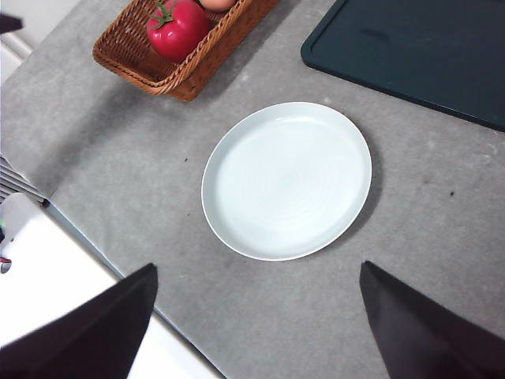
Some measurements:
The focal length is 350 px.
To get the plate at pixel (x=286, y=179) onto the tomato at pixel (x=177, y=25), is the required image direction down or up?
Up.
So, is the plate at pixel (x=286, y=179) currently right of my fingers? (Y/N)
Y.
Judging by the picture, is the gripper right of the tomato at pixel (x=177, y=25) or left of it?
Right.
